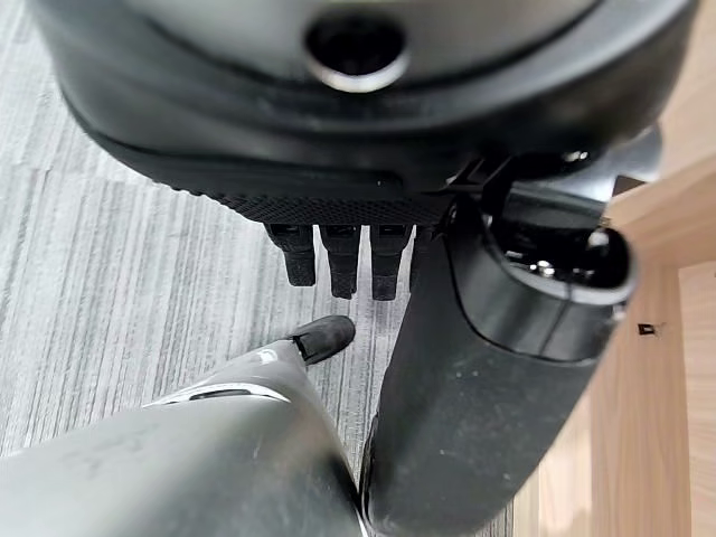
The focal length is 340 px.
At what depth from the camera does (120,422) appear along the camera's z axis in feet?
0.25

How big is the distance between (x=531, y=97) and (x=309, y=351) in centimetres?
50.5

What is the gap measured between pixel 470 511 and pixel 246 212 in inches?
3.54

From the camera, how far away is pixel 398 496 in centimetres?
7.4

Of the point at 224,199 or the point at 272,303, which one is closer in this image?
the point at 224,199

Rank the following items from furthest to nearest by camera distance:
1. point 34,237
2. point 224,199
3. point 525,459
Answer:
point 34,237
point 224,199
point 525,459

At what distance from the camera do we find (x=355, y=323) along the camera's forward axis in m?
0.58

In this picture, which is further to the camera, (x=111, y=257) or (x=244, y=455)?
(x=111, y=257)

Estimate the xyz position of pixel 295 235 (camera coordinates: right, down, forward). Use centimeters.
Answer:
(-3.2, -1.9, 13.8)

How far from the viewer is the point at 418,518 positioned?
0.08 meters

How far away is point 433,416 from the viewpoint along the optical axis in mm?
61

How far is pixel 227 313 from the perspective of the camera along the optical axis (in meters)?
0.54

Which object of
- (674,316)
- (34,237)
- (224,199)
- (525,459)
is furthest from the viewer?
(674,316)

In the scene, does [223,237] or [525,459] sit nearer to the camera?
[525,459]

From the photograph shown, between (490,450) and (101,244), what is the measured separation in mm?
650

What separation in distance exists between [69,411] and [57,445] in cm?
58.4

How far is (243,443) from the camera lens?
0.08 meters

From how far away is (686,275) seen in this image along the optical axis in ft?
1.93

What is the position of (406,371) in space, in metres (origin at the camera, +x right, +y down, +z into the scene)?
(0.006, 0.017, 0.065)

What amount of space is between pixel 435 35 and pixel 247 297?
0.56 m

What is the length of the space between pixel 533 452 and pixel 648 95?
2.26 inches

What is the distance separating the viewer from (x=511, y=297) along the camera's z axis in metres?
0.05

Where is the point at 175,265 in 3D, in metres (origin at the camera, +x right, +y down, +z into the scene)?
(-0.319, -0.026, 0.539)
